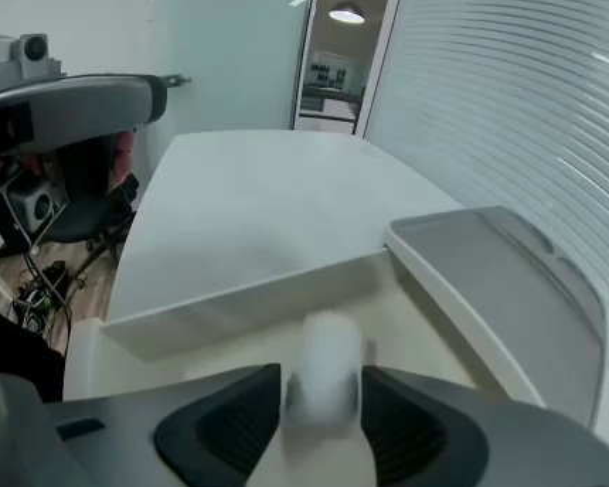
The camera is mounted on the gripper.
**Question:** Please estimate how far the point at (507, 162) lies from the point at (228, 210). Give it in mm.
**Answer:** The straight-line distance between the point at (507, 162) and the point at (228, 210) is 499 millimetres.

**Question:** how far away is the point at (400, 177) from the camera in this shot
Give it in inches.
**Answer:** The range from the camera to the point at (400, 177) is 16.7 inches.

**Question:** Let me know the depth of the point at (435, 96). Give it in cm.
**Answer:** Looking through the camera, the point at (435, 96) is about 42.2 centimetres away.

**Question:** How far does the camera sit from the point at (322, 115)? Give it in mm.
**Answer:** From the viewpoint of this photo, the point at (322, 115) is 2131 millimetres away.

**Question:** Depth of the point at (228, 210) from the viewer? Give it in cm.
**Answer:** In this image, the depth of the point at (228, 210) is roughly 25.8 centimetres.

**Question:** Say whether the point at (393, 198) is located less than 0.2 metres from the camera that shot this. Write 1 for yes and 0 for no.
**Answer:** 0

